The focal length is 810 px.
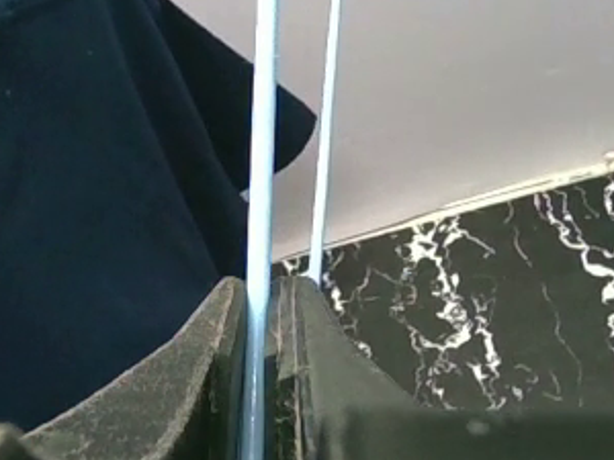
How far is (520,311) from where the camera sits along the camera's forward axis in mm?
716

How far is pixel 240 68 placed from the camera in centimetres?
57.5

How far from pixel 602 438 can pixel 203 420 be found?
62 mm

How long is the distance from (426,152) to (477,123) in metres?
0.057

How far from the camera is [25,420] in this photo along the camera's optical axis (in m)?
0.411

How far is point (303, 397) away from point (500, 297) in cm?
66.6

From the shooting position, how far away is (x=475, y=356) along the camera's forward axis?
69.7cm

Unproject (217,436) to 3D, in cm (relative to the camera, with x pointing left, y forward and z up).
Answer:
(1.1, 10.2, -2.6)

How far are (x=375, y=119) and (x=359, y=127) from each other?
1.8 cm

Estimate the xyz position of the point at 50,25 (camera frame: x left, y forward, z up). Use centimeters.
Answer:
(13.8, 42.9, 11.0)

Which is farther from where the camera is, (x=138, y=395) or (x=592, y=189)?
(x=592, y=189)

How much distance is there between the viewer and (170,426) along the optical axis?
0.079m

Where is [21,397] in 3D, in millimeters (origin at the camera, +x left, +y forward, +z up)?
(144, 407, -84)

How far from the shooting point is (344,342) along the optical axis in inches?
4.22

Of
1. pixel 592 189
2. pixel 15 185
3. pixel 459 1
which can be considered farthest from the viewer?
pixel 592 189

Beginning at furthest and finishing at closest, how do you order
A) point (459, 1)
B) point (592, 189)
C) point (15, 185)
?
point (592, 189) → point (459, 1) → point (15, 185)

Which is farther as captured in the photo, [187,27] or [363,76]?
[363,76]

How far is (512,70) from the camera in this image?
2.448 feet

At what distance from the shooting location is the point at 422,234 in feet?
2.671

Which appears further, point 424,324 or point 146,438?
point 424,324

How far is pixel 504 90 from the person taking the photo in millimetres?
761

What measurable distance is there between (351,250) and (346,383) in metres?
0.736

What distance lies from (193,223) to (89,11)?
155 millimetres
